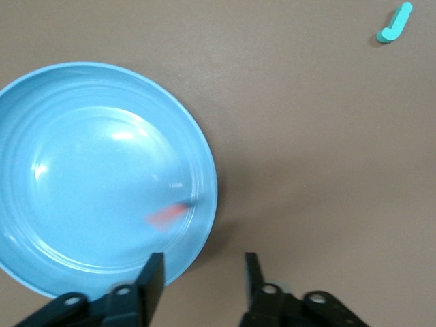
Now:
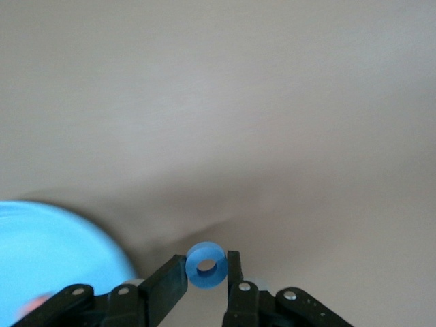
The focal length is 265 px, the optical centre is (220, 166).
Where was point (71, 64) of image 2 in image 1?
out of view
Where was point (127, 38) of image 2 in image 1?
out of view
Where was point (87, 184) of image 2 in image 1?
[160, 57]
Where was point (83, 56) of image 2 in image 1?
out of view
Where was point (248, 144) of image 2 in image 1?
[331, 13]
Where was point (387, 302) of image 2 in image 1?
out of view
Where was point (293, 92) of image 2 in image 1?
out of view
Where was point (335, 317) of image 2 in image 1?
on the gripper
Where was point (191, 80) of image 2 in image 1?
out of view
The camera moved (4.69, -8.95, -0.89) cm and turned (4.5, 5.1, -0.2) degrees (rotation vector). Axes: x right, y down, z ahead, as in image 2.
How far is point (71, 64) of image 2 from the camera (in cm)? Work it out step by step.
Same point in image 1: out of view, so can't triangulate
Depth: about 22.2 cm
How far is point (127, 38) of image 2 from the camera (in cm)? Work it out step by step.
Same point in image 1: out of view, so can't triangulate
Depth: about 22.6 cm
